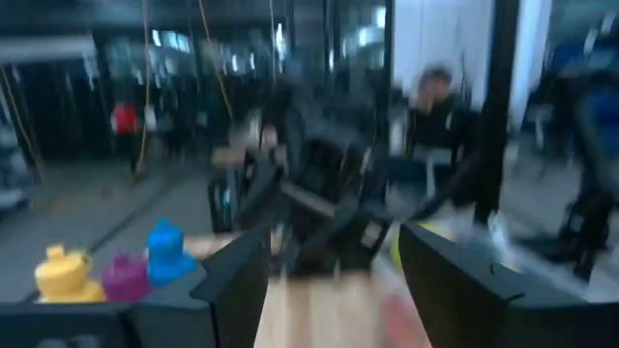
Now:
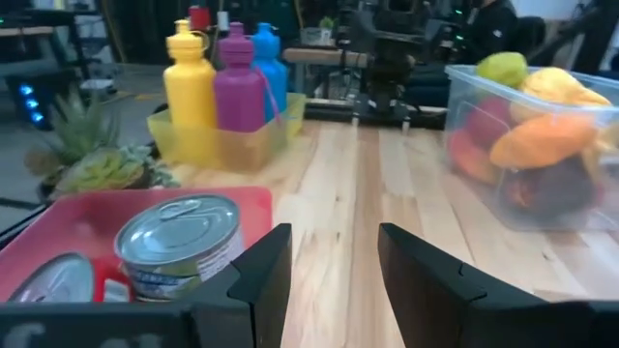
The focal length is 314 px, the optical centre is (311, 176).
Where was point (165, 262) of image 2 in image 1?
out of view
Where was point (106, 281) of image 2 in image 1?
out of view
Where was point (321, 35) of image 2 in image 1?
[249, 128]
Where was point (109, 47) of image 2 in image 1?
[22, 153]
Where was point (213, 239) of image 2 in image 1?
out of view
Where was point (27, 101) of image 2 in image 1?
out of view
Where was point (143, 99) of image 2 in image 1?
[63, 205]
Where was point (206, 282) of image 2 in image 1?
on the gripper
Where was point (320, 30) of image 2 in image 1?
[248, 126]
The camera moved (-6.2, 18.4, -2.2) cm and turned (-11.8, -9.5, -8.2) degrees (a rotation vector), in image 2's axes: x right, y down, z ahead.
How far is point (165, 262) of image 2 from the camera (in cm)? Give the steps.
In image 1: out of view, so can't triangulate
Depth by eye ≈ 19.0 cm
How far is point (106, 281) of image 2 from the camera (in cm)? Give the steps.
In image 1: out of view, so can't triangulate
Depth by eye ≈ 19.1 cm
